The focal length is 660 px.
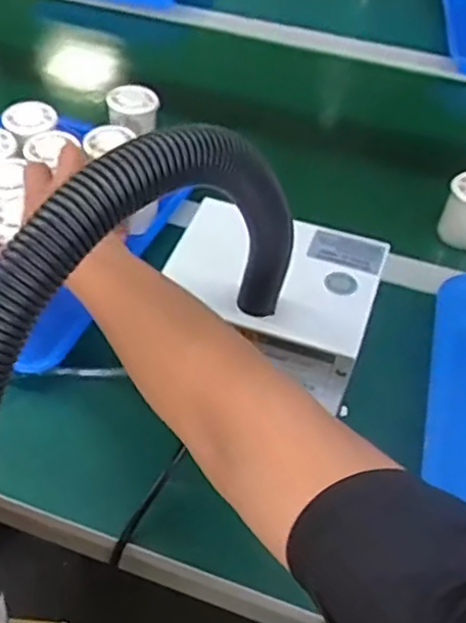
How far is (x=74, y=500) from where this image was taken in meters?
0.53

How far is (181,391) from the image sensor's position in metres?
0.38

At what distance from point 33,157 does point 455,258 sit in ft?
1.50

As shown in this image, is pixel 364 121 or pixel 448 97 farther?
pixel 364 121

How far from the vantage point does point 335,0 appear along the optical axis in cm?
123.7

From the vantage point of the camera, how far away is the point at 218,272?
50.7cm

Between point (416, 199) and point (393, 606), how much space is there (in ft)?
1.97

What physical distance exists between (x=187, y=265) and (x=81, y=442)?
0.17 meters

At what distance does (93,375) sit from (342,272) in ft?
0.70

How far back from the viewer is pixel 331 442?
1.097 feet

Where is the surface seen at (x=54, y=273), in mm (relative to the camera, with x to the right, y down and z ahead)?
(-75, -15, 277)

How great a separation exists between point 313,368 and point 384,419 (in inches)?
3.52

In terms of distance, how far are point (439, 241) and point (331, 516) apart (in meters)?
0.52

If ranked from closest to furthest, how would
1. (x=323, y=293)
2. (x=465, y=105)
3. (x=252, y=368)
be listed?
(x=252, y=368), (x=323, y=293), (x=465, y=105)

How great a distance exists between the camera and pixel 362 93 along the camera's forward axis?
1.24 meters

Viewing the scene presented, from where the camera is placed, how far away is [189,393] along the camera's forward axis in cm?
37.1

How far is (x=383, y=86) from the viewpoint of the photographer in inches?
46.55

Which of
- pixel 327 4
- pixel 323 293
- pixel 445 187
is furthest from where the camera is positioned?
pixel 327 4

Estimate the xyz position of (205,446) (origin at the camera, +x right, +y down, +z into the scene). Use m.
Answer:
(-0.015, 0.076, 0.362)

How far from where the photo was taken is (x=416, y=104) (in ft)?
3.68

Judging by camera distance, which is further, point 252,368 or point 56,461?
point 56,461

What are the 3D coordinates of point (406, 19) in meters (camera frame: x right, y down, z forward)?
(0.274, -0.459, 1.175)

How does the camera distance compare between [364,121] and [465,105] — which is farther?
[364,121]
